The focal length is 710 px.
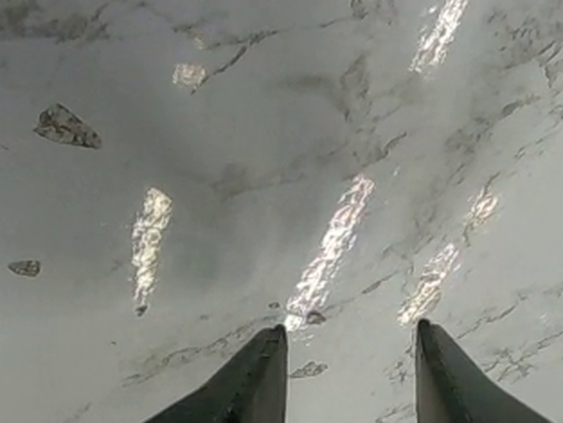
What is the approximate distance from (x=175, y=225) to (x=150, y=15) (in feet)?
0.149

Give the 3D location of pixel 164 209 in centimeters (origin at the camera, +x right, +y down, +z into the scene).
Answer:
(-2.2, 0.0, 13.6)

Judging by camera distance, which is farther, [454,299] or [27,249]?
[454,299]

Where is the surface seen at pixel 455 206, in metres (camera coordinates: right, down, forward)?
(0.040, -0.001, 0.159)

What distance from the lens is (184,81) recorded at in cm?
11.7

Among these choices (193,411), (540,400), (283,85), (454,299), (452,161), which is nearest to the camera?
(193,411)

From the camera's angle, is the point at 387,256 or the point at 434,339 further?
the point at 387,256

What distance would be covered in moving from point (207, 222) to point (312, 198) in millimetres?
21

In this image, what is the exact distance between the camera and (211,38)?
4.44 inches

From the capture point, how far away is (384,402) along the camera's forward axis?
223 millimetres

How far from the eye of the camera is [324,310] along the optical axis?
176 mm

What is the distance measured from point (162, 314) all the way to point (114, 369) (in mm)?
22

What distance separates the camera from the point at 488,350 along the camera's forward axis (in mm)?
217

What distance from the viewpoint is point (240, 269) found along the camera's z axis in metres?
0.155

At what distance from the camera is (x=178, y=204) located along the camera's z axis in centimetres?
13.6

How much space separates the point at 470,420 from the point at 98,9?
0.253 feet

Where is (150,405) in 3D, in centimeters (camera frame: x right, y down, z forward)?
(-3.4, 5.1, 18.4)

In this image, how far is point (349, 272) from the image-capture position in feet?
0.548

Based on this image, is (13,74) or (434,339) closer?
(13,74)

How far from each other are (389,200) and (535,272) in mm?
65

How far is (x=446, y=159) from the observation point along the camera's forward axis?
0.482ft

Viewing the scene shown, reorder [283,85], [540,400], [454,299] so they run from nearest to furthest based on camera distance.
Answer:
[283,85], [454,299], [540,400]

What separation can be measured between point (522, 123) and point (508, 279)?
59 millimetres
